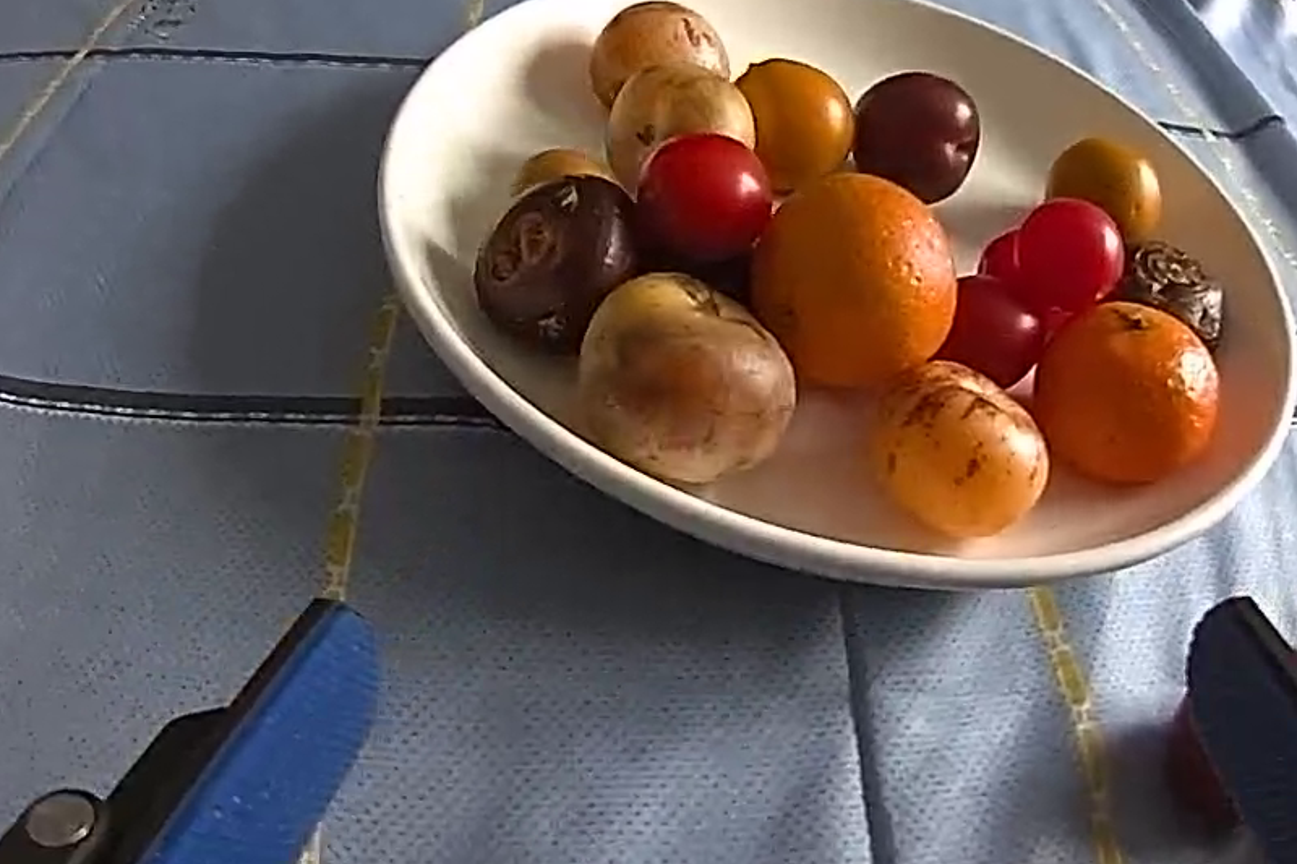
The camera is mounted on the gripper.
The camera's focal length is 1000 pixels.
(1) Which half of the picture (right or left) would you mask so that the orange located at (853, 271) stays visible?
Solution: left
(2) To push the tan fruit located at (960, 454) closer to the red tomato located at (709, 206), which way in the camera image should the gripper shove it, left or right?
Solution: left
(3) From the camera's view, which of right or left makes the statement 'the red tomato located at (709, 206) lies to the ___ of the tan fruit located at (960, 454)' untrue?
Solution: right
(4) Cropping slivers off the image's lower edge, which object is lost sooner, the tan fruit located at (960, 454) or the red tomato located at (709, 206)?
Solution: the tan fruit
